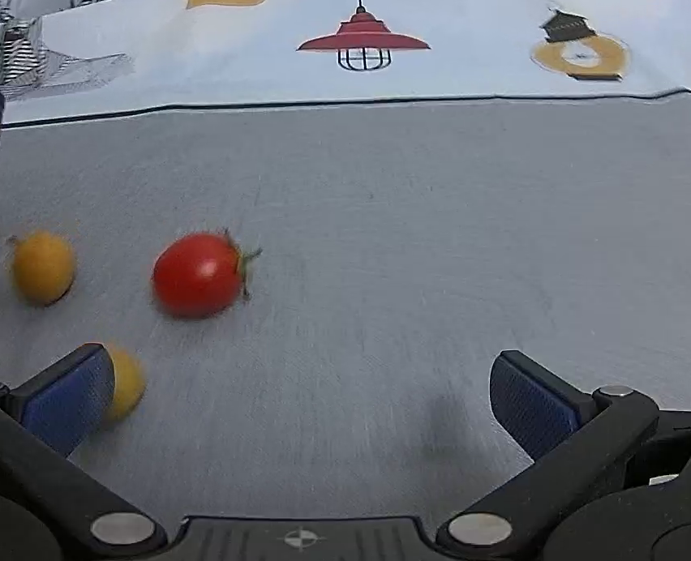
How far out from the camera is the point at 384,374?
0.670 ft

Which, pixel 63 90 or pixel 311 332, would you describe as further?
pixel 63 90

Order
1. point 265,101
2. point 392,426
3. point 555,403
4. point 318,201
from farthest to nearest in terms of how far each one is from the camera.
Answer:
point 265,101, point 318,201, point 392,426, point 555,403

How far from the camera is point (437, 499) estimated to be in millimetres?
171

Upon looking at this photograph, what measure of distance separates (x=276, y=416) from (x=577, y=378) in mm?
102

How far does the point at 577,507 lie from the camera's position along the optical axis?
6.9 centimetres

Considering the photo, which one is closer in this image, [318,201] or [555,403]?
[555,403]

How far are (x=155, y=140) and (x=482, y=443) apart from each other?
8.96 inches

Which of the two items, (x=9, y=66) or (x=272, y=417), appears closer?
(x=272, y=417)

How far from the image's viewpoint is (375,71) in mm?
340

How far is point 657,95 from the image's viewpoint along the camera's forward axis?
1.025ft

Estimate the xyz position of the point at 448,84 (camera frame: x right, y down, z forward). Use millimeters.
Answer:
(60, -110, 330)

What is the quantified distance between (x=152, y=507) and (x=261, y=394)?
53mm

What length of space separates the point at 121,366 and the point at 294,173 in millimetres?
130

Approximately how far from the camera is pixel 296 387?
0.202m

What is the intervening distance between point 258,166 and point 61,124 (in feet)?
0.453

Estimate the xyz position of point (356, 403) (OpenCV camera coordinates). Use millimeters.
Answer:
(4, 40, 197)

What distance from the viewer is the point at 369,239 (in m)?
0.249

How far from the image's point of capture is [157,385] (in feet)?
0.670

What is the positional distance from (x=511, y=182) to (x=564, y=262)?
2.09 inches

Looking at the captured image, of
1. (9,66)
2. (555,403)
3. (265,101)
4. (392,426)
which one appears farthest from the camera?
(9,66)

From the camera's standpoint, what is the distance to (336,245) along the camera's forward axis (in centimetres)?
24.8

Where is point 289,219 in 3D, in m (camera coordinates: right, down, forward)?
(-0.024, -0.026, 0.261)
